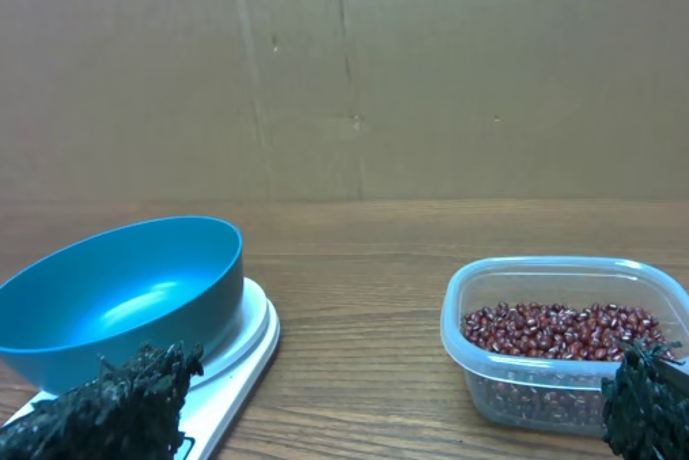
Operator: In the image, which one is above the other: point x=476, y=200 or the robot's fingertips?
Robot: Point x=476, y=200
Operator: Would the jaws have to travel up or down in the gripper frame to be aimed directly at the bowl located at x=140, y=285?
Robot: Down
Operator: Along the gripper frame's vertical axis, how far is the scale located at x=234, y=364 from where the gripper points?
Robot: Down by 16.7 cm
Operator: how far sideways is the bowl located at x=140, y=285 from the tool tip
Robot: Left by 23.2 cm
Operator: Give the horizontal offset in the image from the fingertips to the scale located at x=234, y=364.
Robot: Left by 12.7 cm
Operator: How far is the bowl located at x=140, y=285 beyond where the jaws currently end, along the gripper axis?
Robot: Approx. 24.9 cm
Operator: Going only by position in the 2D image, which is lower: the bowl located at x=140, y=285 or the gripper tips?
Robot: The gripper tips
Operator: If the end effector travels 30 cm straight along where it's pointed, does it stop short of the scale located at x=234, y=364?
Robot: No
